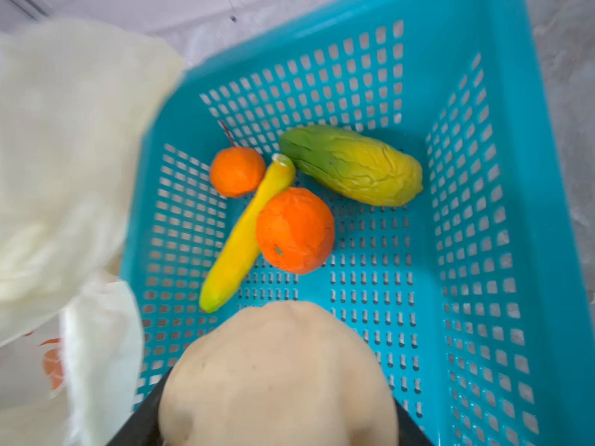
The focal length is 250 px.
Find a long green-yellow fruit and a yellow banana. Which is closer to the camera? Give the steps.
Long green-yellow fruit: at (351, 165), depth ≈ 20.1 cm
Yellow banana: at (244, 238), depth ≈ 25.0 cm
Depths: 20.1 < 25.0
Closer to the camera: long green-yellow fruit
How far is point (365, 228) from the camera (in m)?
0.235
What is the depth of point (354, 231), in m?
0.238
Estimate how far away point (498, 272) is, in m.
0.125
